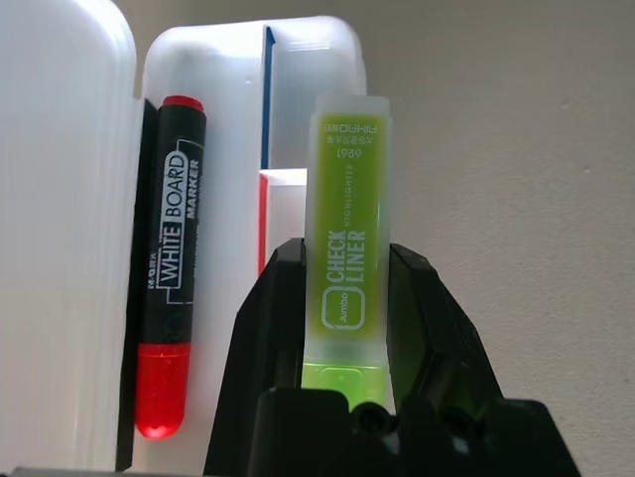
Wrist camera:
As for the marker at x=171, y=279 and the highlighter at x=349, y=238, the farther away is the marker.
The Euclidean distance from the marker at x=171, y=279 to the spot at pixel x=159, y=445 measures sixty-one millimetres.
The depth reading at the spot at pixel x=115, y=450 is one hundred thirty-five millimetres.
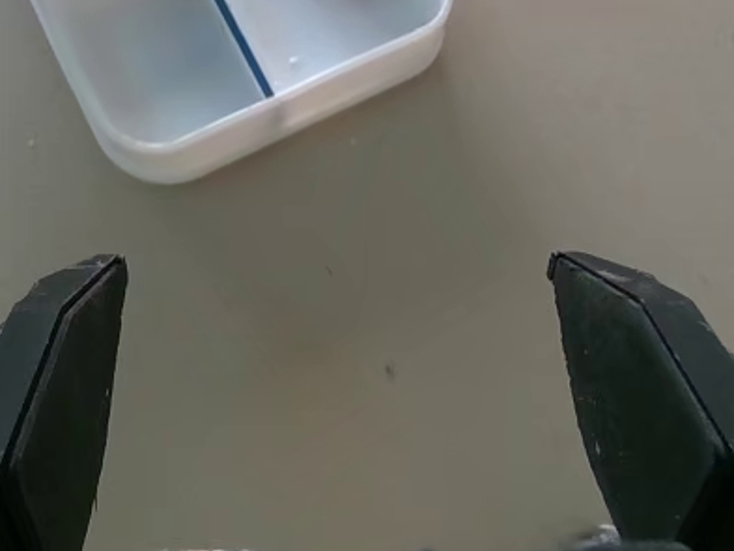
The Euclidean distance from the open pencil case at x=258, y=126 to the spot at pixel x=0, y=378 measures ninety millimetres.
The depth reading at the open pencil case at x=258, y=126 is one hundred fifty-eight millimetres.
